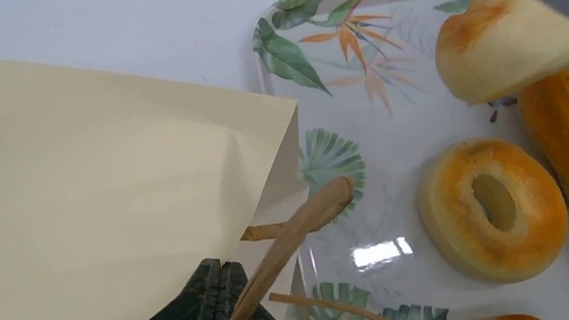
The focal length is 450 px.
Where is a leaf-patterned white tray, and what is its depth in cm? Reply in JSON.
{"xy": [345, 50], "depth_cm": 34.3}
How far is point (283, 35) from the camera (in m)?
0.35
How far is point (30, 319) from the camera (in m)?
0.23
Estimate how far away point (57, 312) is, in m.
0.23
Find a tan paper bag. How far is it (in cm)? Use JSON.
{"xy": [52, 200], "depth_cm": 23.9}
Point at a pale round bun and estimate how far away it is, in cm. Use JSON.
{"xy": [493, 213], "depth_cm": 28.7}
